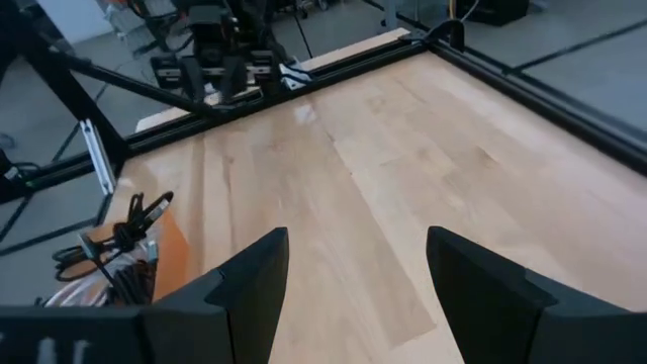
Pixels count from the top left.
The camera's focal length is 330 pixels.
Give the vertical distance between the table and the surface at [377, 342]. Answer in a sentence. It's 0.000m up.
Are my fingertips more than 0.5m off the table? No
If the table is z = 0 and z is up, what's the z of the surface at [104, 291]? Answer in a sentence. Its height is 0.051m.
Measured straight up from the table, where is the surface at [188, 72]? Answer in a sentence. Its height is 0.163m.
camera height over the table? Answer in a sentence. It's 0.318m up.
